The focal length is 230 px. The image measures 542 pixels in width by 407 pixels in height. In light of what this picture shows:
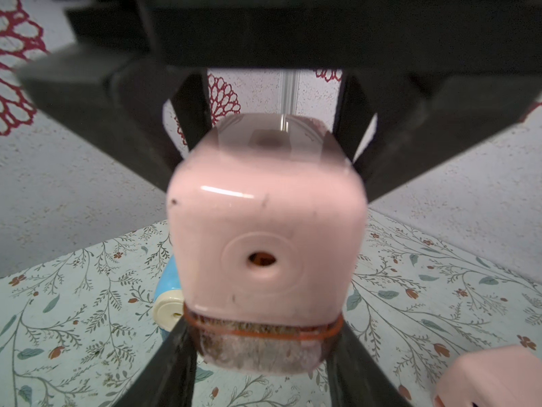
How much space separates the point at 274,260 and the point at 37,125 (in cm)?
46.3

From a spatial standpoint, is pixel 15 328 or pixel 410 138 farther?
pixel 15 328

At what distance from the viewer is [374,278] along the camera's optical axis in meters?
0.352

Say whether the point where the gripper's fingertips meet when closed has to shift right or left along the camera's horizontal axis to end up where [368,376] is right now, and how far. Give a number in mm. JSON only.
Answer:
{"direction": "right", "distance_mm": 29}

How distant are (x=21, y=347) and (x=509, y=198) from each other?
0.704 metres

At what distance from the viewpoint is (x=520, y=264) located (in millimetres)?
409

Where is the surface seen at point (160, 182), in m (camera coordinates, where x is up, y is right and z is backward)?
(0.006, -0.033, -0.066)

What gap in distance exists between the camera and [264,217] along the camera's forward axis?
0.053 meters

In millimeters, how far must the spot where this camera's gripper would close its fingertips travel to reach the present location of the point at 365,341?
230

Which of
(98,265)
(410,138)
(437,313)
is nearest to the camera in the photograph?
(410,138)

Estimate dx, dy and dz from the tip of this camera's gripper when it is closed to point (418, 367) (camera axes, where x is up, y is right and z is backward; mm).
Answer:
(-113, 159, -154)

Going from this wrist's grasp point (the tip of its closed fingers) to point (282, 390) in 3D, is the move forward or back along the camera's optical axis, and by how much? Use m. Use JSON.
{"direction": "forward", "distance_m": 0.127}

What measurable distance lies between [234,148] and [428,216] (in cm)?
54.7

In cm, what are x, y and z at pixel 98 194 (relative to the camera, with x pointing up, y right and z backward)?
(1.5, -32.9, -41.7)

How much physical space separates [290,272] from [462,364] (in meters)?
0.211

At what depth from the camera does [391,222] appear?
493 mm

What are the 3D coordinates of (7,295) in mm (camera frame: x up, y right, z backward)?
(-112, -345, -283)

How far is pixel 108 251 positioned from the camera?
364mm

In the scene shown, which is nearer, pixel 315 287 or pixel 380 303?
pixel 315 287

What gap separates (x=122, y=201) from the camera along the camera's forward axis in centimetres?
45.0

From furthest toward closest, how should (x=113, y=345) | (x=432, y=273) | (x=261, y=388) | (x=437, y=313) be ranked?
1. (x=432, y=273)
2. (x=437, y=313)
3. (x=113, y=345)
4. (x=261, y=388)

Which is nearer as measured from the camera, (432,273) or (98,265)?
(98,265)

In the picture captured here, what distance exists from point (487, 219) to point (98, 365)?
613mm

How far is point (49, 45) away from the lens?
1.012 feet

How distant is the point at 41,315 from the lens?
0.265 meters

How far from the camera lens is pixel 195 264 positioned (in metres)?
0.061

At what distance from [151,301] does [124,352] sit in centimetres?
6.1
